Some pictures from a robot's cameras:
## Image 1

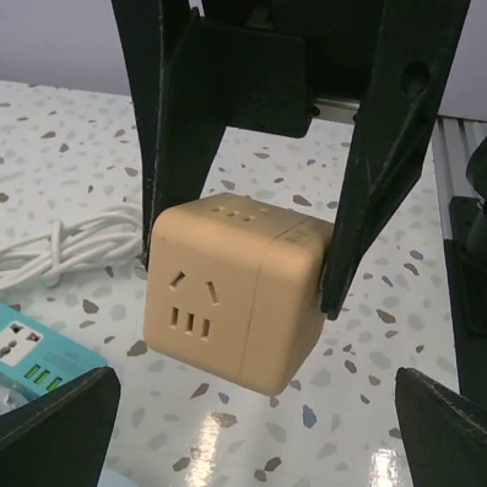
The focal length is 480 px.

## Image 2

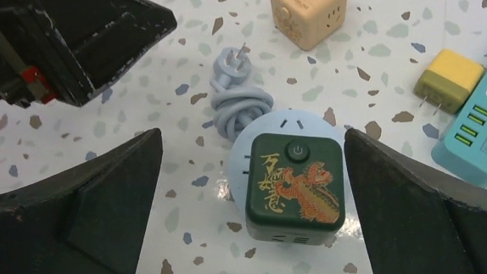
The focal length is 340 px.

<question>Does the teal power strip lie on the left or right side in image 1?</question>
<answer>left</answer>
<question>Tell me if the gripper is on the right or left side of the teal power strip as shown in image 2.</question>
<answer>left</answer>
